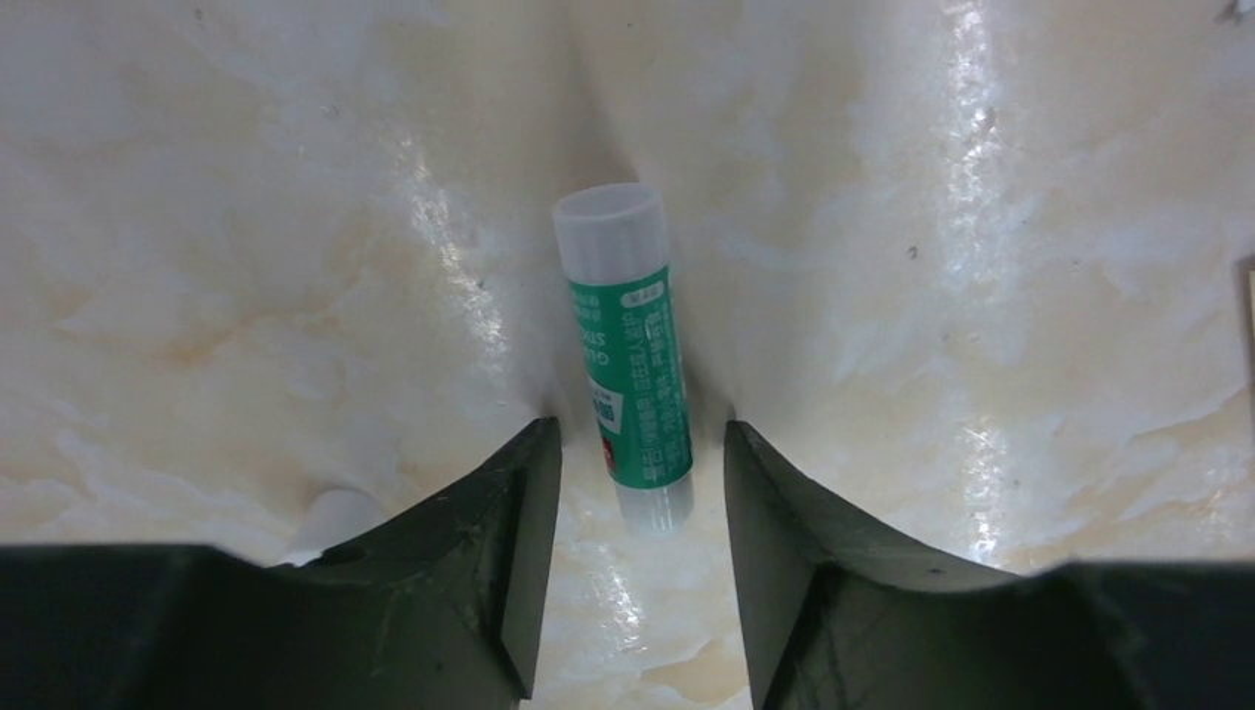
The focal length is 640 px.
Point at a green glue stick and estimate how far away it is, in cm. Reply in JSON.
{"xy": [607, 218], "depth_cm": 10.6}
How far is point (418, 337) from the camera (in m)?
0.138
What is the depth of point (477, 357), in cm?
14.0
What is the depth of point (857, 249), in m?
0.127
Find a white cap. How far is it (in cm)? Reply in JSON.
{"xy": [347, 511], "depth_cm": 16.0}
